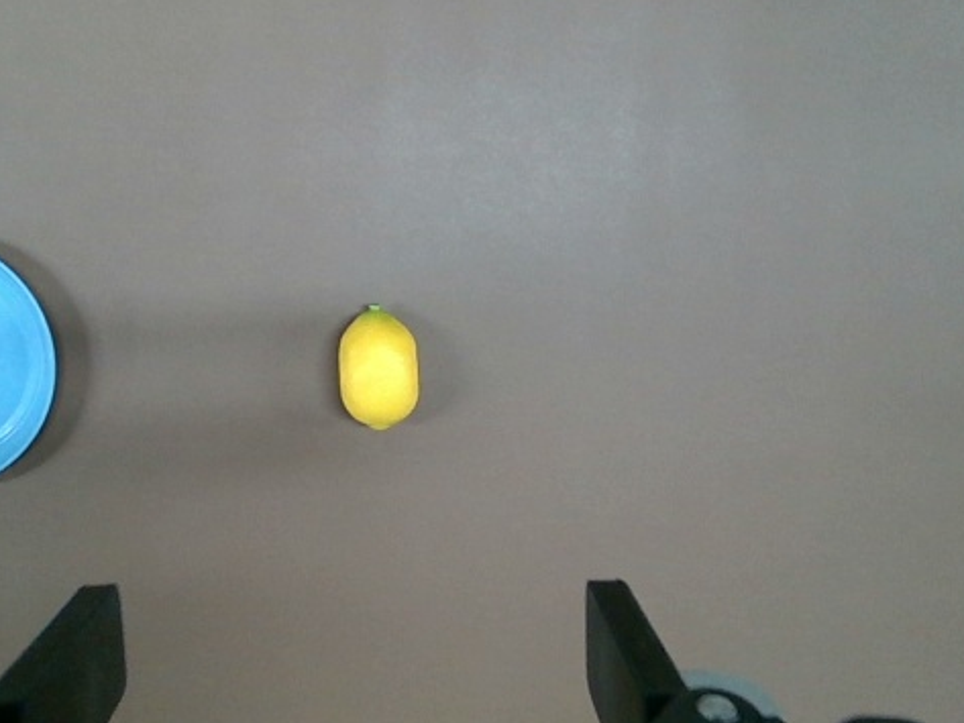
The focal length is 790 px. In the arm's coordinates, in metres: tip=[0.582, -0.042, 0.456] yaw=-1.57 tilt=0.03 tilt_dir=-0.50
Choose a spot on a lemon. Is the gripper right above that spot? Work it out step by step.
Lemon: pixel (378, 349)
Spot straight below the gripper: (380, 339)
Offset right in the picture ≈ -0.002 m
Offset up in the picture ≈ -0.007 m
Picture right, in the arm's axes = (cos(yaw), sin(yaw)) = (cos(-1.57), sin(-1.57)) = (0.001, -1.000)
Picture up, in the arm's axes = (-sin(yaw), cos(yaw)) = (1.000, 0.001)
Move = offset right * picture right + offset up * picture up = -0.002 * (0.001, -1.000) + (-0.007) * (1.000, 0.001) = (-0.007, 0.002) m
Goal = tip + move = (0.582, -0.042) + (-0.007, 0.002) = (0.575, -0.040) m
Distance to move = sqrt((-0.007)^2 + 0.002^2) = 0.007 m
Lined up (within 0.02 m)? 0.007 < 0.02, so yes
